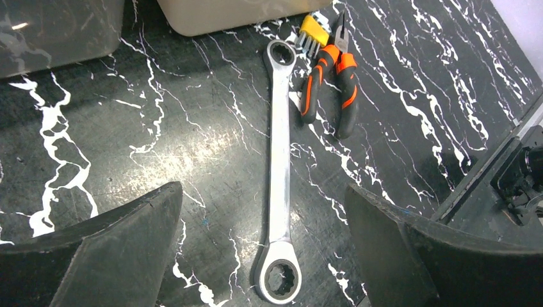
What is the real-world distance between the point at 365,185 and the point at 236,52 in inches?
7.10

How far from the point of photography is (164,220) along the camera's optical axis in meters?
0.12

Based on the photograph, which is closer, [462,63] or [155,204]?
[155,204]

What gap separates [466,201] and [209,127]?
12.81 inches

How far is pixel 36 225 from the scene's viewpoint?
0.541ft

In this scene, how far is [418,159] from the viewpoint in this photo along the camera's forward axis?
32.0cm

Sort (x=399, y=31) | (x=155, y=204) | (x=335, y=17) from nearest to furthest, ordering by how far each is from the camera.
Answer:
(x=155, y=204)
(x=335, y=17)
(x=399, y=31)

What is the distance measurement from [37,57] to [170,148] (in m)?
0.10

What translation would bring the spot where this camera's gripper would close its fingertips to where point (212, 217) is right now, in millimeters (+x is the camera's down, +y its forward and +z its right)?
(29, 59, -38)

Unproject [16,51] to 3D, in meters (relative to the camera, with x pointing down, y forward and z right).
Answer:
(-0.060, 0.156, -0.143)

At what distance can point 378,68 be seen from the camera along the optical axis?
335mm

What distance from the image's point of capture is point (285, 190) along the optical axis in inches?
9.19

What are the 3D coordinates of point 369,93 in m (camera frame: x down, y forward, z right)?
(-0.072, 0.315, 0.117)

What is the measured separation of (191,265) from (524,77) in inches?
25.22

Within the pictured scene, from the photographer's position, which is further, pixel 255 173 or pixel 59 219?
pixel 255 173

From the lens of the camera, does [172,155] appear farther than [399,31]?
No

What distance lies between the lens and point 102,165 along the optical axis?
0.616ft

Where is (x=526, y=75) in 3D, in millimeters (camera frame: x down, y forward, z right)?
(-147, 500, 475)

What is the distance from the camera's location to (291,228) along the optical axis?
9.20 inches

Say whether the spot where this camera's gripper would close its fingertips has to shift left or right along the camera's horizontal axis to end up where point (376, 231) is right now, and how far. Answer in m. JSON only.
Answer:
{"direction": "right", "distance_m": 0.045}

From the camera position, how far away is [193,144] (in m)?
0.22

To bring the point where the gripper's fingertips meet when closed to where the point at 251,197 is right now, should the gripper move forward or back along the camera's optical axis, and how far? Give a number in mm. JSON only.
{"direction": "forward", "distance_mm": 76}

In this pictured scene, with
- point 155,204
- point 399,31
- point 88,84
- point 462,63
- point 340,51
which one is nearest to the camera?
point 155,204

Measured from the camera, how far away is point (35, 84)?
7.25 inches

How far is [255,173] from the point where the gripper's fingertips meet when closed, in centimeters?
8.3

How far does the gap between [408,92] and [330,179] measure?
0.578ft

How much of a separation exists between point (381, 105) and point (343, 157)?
0.09m
